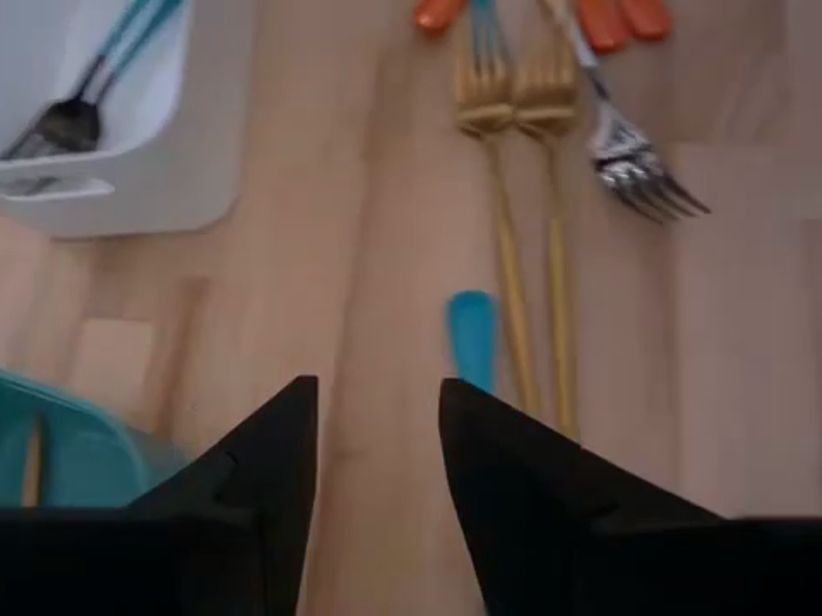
To get to the gold utensil at pixel (483, 94), does the gold handle at pixel (518, 327) need to travel up or down in the frame? up
Determine if the silver fork at pixel (632, 171) sits right or left of the gold utensil at pixel (483, 94) in the picture. right
Left or right: which way does the blue handle at pixel (473, 308) travel to reach the silver fork at pixel (632, 171) in this shot? right
which way do i move the gripper sideways to line up with the gold handle at pixel (518, 327)? right
